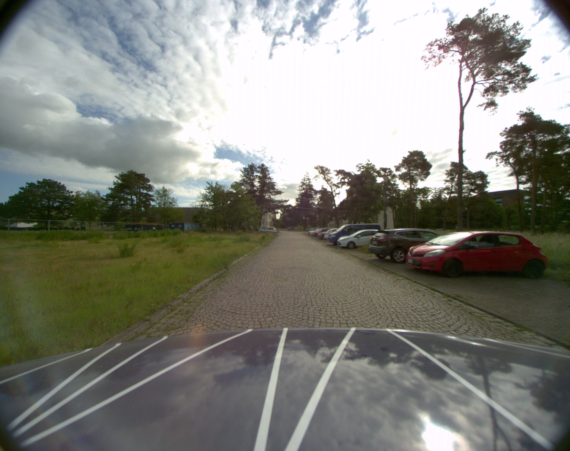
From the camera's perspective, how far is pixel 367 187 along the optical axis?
160 feet

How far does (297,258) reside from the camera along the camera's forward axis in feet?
34.9

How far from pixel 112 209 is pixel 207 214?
138ft

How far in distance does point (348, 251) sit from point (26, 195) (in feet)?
303

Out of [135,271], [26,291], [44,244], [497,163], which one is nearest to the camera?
[26,291]

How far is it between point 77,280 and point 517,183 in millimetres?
58443

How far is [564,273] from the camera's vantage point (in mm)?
6654

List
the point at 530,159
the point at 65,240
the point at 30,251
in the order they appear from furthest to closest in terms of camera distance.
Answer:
the point at 530,159
the point at 65,240
the point at 30,251

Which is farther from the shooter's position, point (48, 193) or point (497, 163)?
point (48, 193)

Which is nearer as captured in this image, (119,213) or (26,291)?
(26,291)

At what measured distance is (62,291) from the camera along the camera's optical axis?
4946mm

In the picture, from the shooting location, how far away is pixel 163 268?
724 cm

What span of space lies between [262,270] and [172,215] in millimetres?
68757

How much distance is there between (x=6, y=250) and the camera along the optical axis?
11232 millimetres

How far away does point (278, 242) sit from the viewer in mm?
21305

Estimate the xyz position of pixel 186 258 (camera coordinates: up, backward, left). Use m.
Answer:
(-1.54, -10.11, 5.04)

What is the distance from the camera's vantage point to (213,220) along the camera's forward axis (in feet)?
130

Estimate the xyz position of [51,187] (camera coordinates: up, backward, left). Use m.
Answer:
(13.44, -66.50, 78.09)

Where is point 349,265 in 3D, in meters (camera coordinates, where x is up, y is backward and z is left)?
(-1.68, -8.82, -2.78)

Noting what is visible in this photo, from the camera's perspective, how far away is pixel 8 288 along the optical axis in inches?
205

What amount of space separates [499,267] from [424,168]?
39612 mm

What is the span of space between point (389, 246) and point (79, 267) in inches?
499

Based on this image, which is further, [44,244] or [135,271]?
[44,244]
